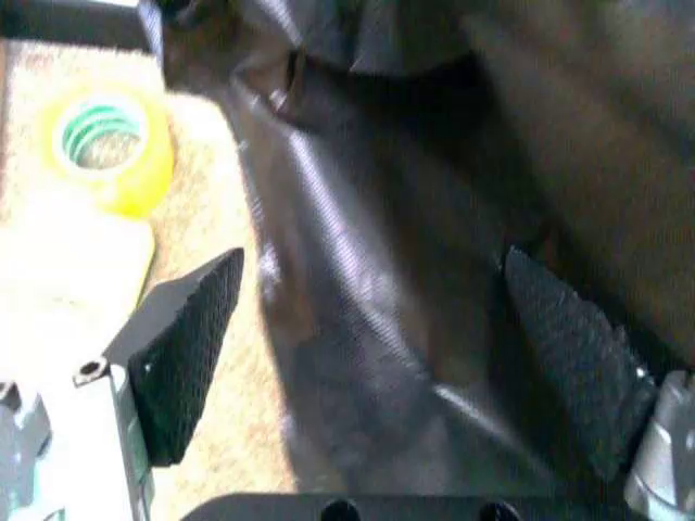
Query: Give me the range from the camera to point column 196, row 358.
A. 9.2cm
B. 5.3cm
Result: A
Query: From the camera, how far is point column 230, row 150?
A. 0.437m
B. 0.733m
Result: A
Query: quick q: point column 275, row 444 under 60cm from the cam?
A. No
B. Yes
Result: B
